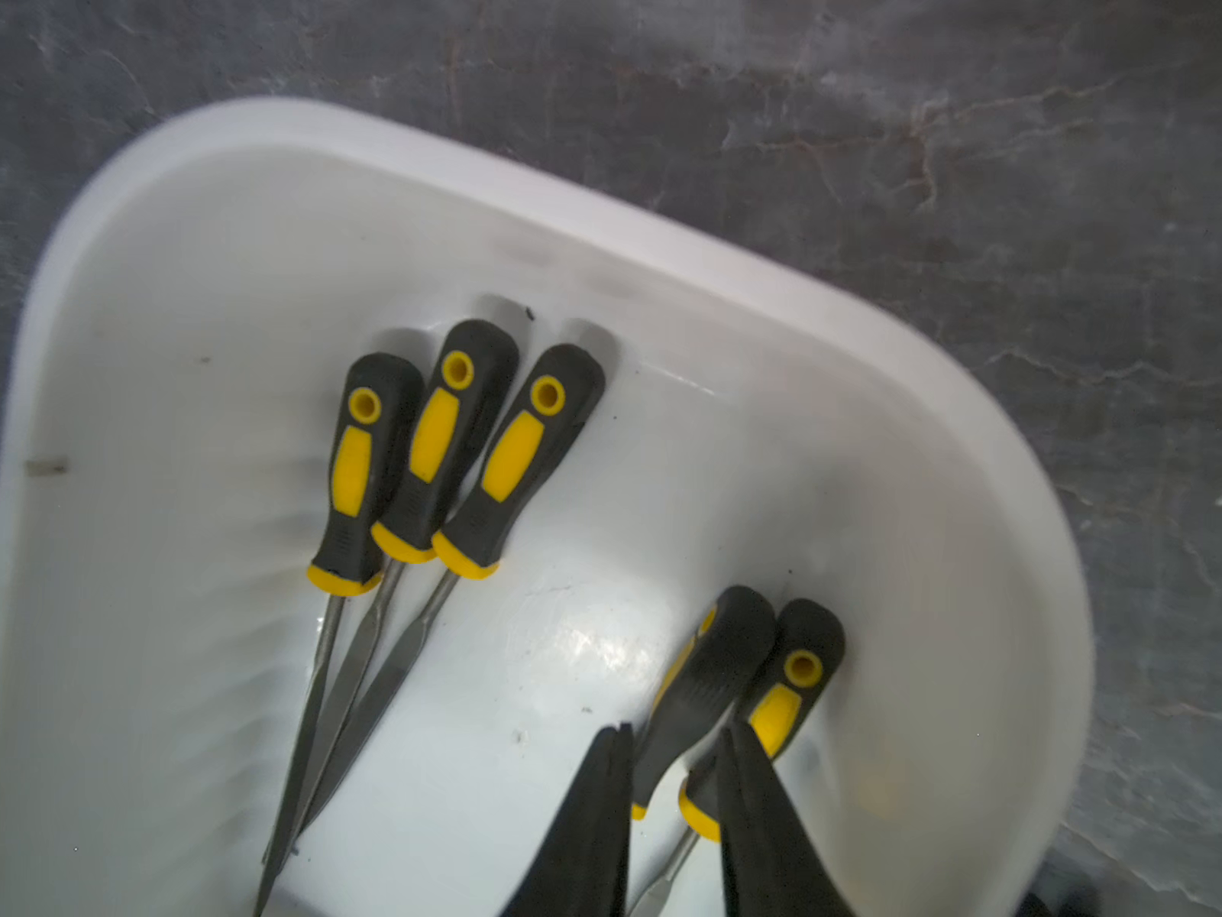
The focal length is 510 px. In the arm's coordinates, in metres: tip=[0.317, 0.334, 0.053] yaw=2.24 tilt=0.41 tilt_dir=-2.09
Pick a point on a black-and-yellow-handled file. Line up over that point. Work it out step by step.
Black-and-yellow-handled file: pixel (712, 670)
Going straight down, the gripper lands at: (694, 681)
Gap right in the picture ≈ 0.005 m
Gap up in the picture ≈ 0.003 m
Picture right, in the arm's axes = (cos(yaw), sin(yaw)) = (cos(2.24), sin(2.24)) = (-0.620, 0.784)
Picture up, in the arm's axes = (-sin(yaw), cos(yaw)) = (-0.784, -0.620)
Move = gap right * picture right + gap up * picture up = 0.005 * (-0.620, 0.784) + 0.003 * (-0.784, -0.620) = (-0.005, 0.002) m
Goal = tip + move = (0.317, 0.334) + (-0.005, 0.002) = (0.312, 0.336) m
Distance to move = sqrt((-0.005)^2 + 0.002^2) = 0.005 m
Lined up already (within 0.02 m)? 0.005 < 0.02, so yes
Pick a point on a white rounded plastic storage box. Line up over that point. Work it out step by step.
White rounded plastic storage box: pixel (793, 456)
Going straight down, the gripper lands at: (694, 681)
Gap right in the picture ≈ 0.022 m
Gap up in the picture ≈ 0.049 m
Picture right, in the arm's axes = (cos(yaw), sin(yaw)) = (cos(2.24), sin(2.24)) = (-0.620, 0.784)
Picture up, in the arm's axes = (-sin(yaw), cos(yaw)) = (-0.784, -0.620)
Move = gap right * picture right + gap up * picture up = 0.022 * (-0.620, 0.784) + 0.049 * (-0.784, -0.620) = (-0.052, -0.013) m
Goal = tip + move = (0.317, 0.334) + (-0.052, -0.013) = (0.265, 0.321) m
Distance to move = sqrt((-0.052)^2 + (-0.013)^2) = 0.054 m
Lined up already (within 0.02 m)? 0.054 >= 0.02, so no
